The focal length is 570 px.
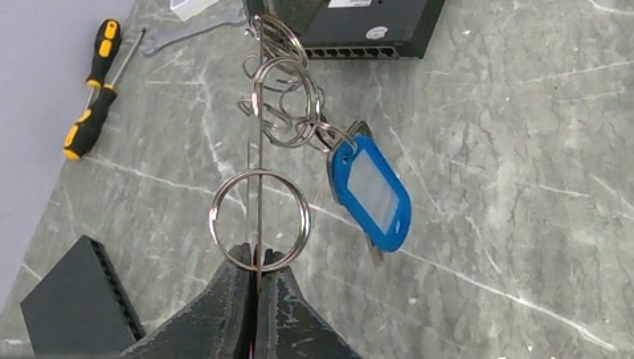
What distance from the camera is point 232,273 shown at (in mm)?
122

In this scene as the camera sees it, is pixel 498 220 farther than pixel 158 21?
No

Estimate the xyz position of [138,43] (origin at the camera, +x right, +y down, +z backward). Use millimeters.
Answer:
(-233, -177, -736)

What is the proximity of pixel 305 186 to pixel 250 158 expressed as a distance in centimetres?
7.6

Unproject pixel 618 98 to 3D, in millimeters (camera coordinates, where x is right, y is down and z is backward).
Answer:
(196, -52, -383)

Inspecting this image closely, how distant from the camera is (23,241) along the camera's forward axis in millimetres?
653

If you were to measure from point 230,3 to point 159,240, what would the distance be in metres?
0.298

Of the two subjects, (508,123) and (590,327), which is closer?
(590,327)

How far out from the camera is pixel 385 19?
0.491 meters

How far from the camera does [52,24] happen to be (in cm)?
70.1

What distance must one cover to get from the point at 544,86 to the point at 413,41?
0.110 metres

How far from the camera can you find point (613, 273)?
1.097 feet

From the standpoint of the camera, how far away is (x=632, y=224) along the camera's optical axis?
0.343 m

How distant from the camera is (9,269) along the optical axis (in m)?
0.637

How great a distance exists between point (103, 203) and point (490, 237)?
1.373 ft

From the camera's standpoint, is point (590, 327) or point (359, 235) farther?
point (359, 235)

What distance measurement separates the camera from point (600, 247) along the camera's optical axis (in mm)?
345

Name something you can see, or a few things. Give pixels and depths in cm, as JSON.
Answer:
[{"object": "blue tag", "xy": [371, 191], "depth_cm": 18.3}]
